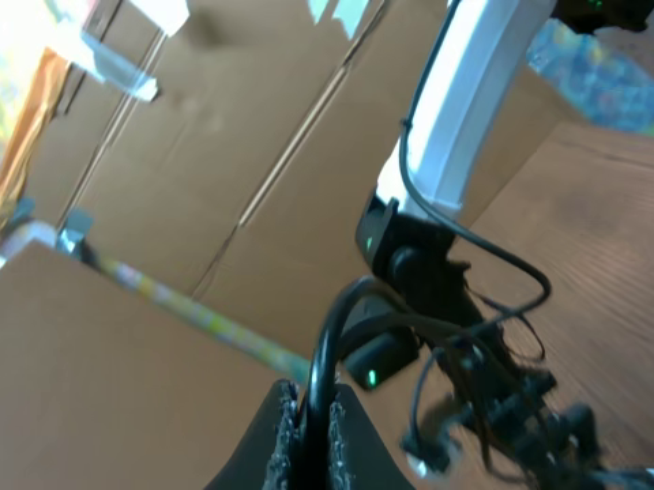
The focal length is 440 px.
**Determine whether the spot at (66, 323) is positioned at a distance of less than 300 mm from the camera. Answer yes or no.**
No

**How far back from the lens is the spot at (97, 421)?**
Approx. 653 mm

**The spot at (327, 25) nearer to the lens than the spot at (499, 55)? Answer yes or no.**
No

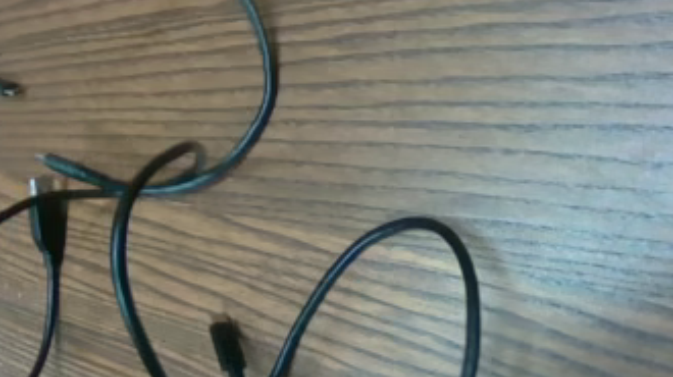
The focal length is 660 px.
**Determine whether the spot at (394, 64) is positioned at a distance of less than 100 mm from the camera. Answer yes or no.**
No

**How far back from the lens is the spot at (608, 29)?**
Approx. 242 mm

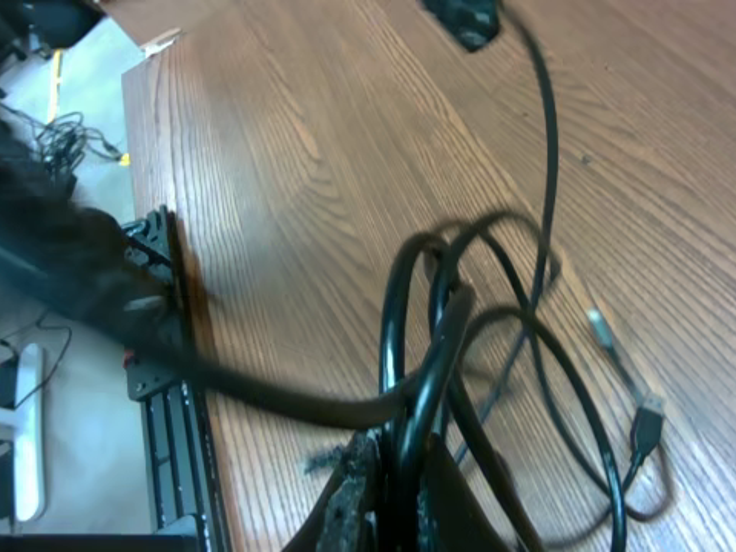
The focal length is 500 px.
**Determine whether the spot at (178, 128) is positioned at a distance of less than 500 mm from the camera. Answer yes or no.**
No

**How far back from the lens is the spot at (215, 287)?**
Approx. 569 mm

